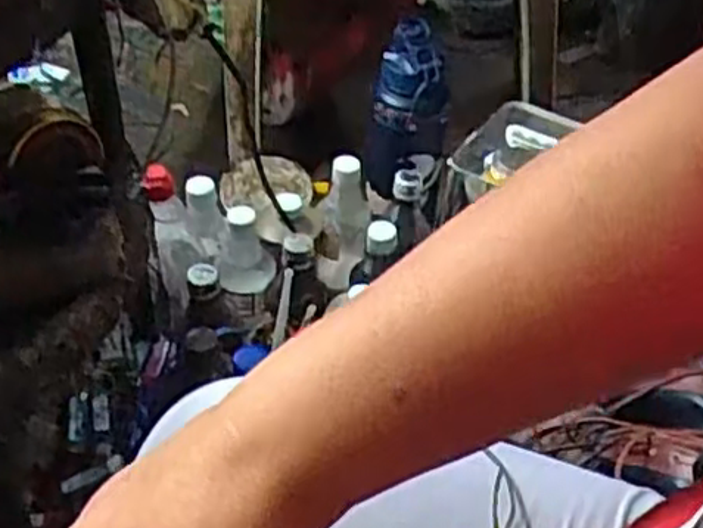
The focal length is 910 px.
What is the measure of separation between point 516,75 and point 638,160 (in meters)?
1.510

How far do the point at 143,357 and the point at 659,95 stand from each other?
0.737m

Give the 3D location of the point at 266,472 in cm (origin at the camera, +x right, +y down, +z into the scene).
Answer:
(-2.5, 6.1, 26.2)

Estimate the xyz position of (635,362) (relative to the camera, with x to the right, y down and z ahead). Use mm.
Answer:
(93, 32, 292)

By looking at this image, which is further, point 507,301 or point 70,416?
point 70,416

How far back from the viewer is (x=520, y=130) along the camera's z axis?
0.983 meters

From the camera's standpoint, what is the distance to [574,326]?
0.273 m

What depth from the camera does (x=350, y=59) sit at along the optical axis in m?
1.236

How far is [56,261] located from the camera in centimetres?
66.4

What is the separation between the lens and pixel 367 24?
1.170 metres

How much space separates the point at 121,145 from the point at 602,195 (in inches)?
22.93

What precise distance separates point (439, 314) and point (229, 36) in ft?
3.005

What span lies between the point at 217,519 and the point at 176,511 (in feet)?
0.048

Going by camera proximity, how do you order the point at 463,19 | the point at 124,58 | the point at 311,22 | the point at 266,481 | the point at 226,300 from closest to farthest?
the point at 266,481
the point at 226,300
the point at 311,22
the point at 124,58
the point at 463,19

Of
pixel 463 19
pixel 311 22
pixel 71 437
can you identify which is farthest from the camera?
pixel 463 19

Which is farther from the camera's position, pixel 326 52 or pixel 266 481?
pixel 326 52

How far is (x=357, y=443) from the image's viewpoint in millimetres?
267

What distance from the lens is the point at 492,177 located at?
0.919 m

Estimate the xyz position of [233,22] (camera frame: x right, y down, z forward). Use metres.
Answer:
(-0.139, -0.285, 1.098)

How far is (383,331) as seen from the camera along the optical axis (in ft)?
0.896

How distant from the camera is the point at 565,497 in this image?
0.391 m

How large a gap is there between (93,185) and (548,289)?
1.683 ft

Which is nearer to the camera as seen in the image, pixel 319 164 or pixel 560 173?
pixel 560 173
